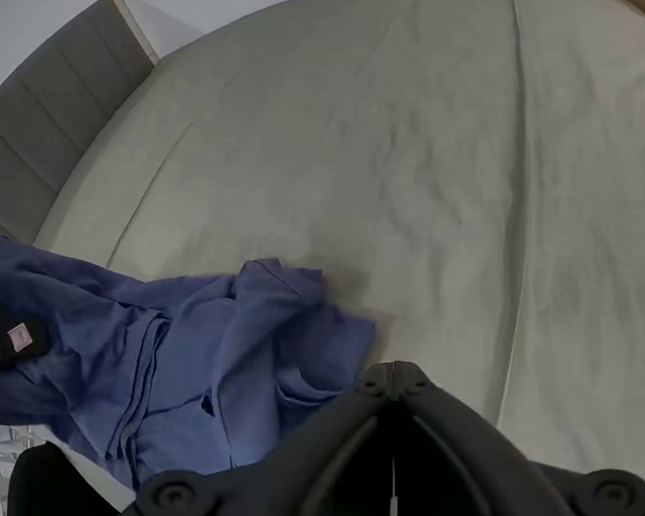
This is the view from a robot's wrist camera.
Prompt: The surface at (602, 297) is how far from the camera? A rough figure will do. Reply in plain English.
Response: The estimated depth of the surface at (602, 297) from the camera is 16 cm.

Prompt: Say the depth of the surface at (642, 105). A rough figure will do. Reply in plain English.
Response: The surface at (642, 105) is at a depth of 20 cm.

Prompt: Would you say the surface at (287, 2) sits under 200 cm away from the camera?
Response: yes

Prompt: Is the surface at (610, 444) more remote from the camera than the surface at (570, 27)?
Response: no

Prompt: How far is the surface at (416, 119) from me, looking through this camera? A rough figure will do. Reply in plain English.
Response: The range from the camera to the surface at (416, 119) is 30 cm.

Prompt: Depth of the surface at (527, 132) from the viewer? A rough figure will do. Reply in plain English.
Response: The range from the camera to the surface at (527, 132) is 24 cm.

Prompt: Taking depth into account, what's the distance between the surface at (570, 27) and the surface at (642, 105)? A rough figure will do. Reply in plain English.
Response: Straight-line distance, the surface at (570, 27) to the surface at (642, 105): 22 cm.

